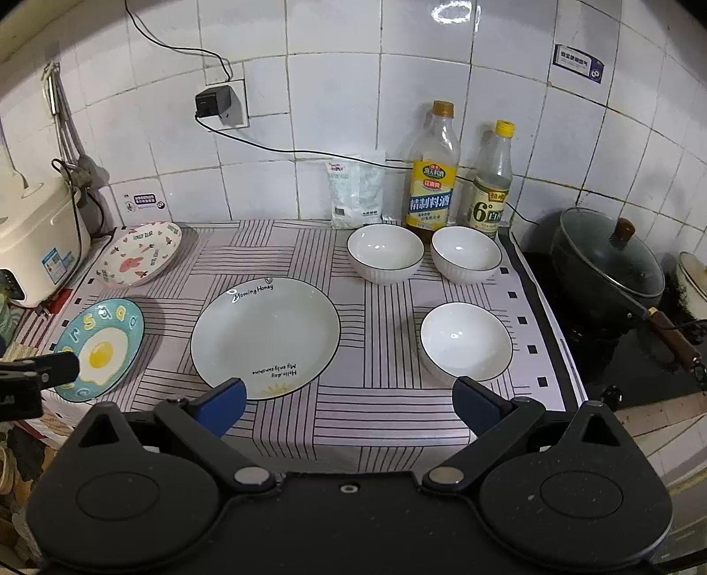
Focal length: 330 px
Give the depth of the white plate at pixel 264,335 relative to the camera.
47.0 centimetres
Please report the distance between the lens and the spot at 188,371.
42.7 centimetres
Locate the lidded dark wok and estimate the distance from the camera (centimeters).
608,261, 54.0 centimetres
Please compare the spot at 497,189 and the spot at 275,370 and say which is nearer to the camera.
the spot at 275,370
